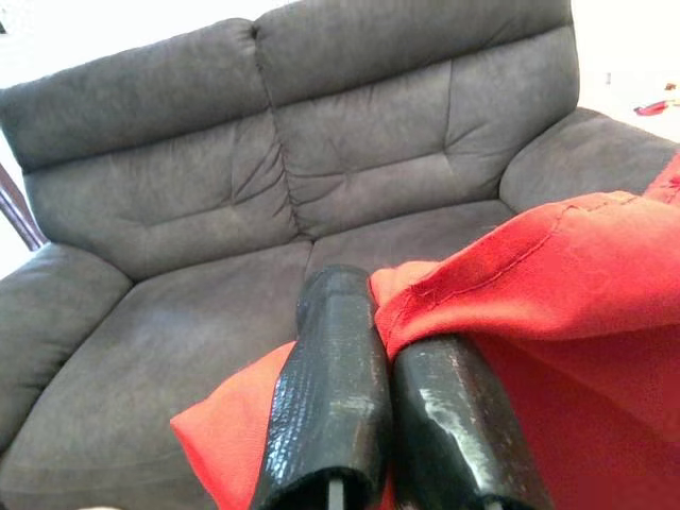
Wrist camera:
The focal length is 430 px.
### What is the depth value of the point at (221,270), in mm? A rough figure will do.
It's roughly 953 mm from the lens.

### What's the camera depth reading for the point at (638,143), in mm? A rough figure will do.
I'd estimate 729 mm.

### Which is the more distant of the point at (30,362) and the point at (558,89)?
The point at (558,89) sits farther back.

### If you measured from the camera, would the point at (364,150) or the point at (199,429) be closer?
The nearer one is the point at (199,429).

